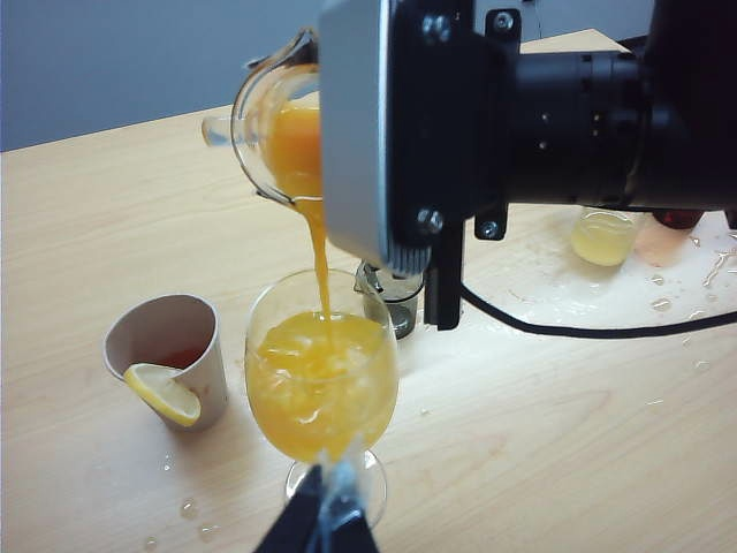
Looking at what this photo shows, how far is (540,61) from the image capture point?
19.0 cm

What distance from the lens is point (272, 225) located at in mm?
570

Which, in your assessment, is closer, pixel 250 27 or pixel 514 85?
pixel 514 85

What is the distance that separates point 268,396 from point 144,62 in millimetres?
1740

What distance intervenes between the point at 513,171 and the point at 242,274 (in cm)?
37.8

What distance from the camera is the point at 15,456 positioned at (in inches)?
15.53

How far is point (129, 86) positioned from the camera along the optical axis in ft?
5.545

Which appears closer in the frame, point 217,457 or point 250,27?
point 217,457

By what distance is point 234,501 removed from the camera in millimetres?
375

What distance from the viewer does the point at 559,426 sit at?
1.363 feet

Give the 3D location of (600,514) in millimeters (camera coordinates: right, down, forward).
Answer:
(157, 167, 372)

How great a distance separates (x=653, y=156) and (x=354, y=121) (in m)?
0.116

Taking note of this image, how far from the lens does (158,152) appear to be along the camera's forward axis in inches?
25.76

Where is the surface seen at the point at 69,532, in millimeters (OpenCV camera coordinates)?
(-212, 175, 360)

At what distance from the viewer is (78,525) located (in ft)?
1.190

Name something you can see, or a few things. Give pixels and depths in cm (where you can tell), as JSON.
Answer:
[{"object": "goblet", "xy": [323, 380], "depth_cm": 22.6}, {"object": "cup", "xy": [278, 133], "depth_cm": 21.0}, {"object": "juice", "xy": [317, 259]}, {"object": "table", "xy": [552, 439], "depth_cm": 40.9}]

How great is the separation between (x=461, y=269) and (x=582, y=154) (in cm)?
6.5

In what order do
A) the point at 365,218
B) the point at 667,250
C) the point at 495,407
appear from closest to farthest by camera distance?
the point at 365,218, the point at 495,407, the point at 667,250
